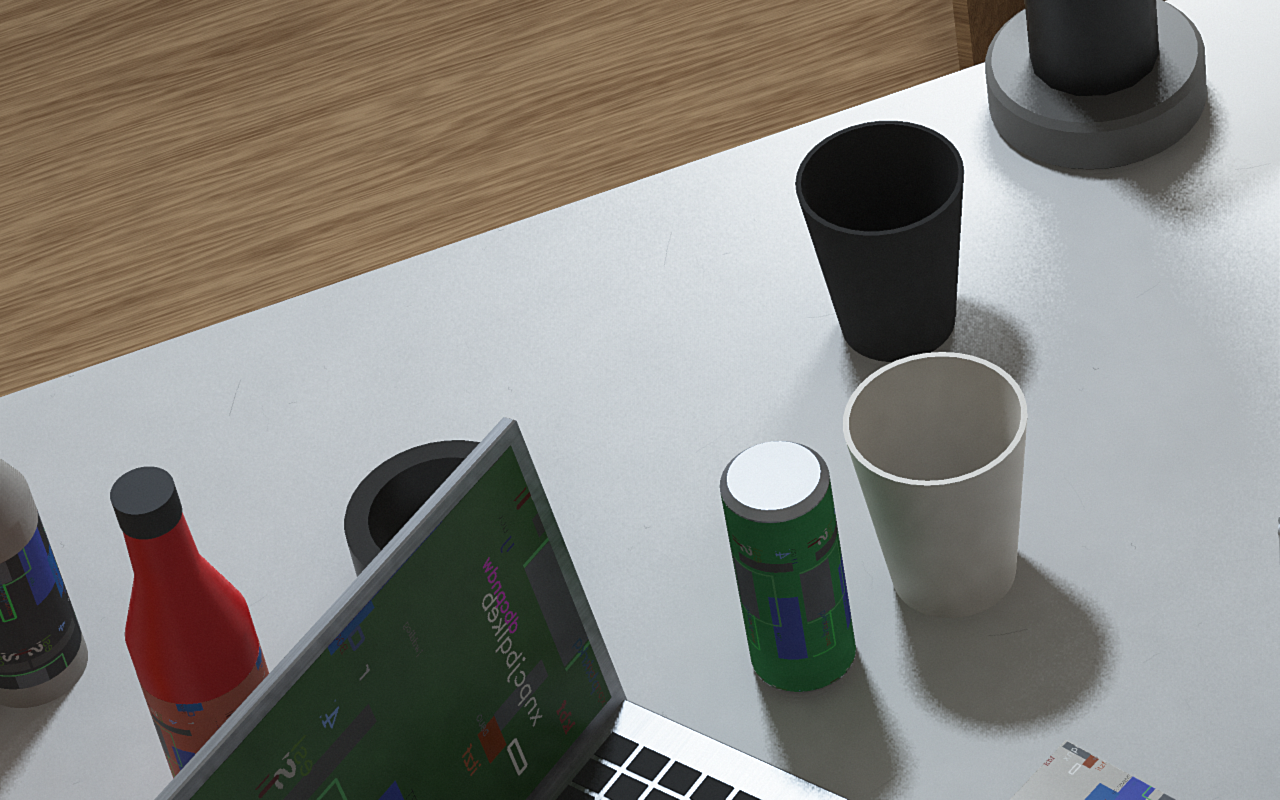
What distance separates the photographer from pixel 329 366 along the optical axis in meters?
2.182

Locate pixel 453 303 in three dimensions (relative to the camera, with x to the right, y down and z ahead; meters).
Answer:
(-0.104, -0.054, 2.204)

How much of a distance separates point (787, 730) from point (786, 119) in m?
1.629

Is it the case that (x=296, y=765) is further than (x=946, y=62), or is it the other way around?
(x=946, y=62)

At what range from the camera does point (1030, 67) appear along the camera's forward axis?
222.2 centimetres

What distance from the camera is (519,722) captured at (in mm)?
1903

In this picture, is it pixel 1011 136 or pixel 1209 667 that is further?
pixel 1011 136

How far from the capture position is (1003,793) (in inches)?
75.12

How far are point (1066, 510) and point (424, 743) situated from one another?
1.253ft

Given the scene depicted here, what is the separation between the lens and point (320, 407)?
2161mm

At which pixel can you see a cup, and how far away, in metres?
[942, 437], 1.994 metres

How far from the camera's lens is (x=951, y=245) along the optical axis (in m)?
2.075

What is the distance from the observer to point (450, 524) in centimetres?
183.1

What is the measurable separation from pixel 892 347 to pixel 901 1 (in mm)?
1548

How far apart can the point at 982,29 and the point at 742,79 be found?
0.312 meters

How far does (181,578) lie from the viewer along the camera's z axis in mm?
1829

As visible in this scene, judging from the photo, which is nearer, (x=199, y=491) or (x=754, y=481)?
(x=754, y=481)

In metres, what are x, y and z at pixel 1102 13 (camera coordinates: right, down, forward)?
(0.252, -0.211, 2.156)
